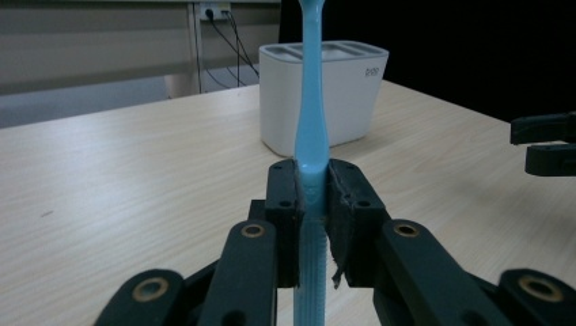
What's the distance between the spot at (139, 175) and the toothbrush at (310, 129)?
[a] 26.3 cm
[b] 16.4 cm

[a] 26.3 cm

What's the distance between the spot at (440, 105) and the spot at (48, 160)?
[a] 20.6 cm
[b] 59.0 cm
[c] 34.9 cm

[b] 59.0 cm

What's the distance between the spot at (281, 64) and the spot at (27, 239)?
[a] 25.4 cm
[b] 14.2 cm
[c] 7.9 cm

[a] 25.4 cm

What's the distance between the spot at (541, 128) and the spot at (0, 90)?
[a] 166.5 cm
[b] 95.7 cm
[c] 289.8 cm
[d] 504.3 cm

[a] 166.5 cm

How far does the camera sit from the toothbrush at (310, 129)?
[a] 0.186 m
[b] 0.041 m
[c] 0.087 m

[c] 0.087 m

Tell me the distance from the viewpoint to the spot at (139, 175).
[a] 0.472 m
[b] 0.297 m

[b] 0.297 m

